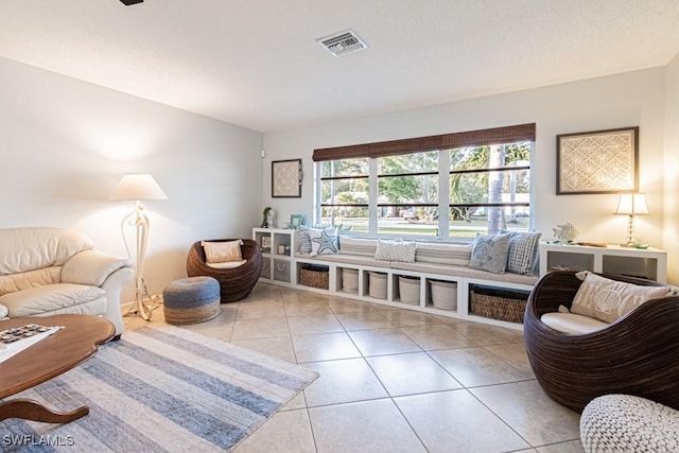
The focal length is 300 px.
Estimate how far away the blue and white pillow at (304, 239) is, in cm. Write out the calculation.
Edge pixels: (304, 227), (304, 254)
Real size ≈ 40.0 cm
Apparent size = 254 - 227 = 27 px
Distance from the camera = focal length * real size / apparent size = 300 * 40.0 / 27 = 444.4 cm
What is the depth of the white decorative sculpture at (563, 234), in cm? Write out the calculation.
Edge pixels: (553, 233), (578, 233)
Real size ≈ 24.9 cm
Apparent size = 578 - 553 = 25 px
Distance from the camera = focal length * real size / apparent size = 300 * 24.9 / 25 = 298.8 cm
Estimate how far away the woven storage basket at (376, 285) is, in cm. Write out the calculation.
Edge pixels: (378, 272), (378, 298)
Real size ≈ 34.0 cm
Apparent size = 298 - 272 = 26 px
Distance from the camera = focal length * real size / apparent size = 300 * 34.0 / 26 = 392.3 cm
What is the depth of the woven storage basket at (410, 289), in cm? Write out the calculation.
Edge pixels: (409, 276), (409, 305)
Real size ≈ 34.4 cm
Apparent size = 305 - 276 = 29 px
Distance from the camera = focal length * real size / apparent size = 300 * 34.4 / 29 = 355.9 cm
